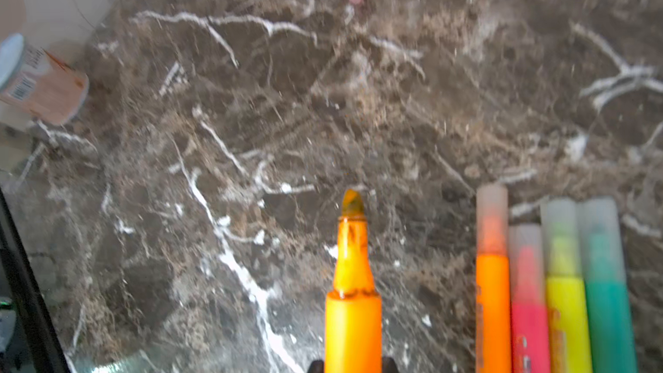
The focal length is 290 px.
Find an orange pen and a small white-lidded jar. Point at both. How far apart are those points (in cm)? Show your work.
Orange pen: pixel (352, 295), depth ≈ 7.4 cm
Small white-lidded jar: pixel (35, 83), depth ≈ 32.8 cm
Gap across the image ≈ 39.1 cm
Depth gap = 32.8 - 7.4 = 25.4 cm
Total distance = √(gap across the image² + depth gap²) = √(39.1² + 25.4²) = 46.6 cm
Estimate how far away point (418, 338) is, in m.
0.160
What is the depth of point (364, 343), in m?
0.072
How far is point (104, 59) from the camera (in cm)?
37.7
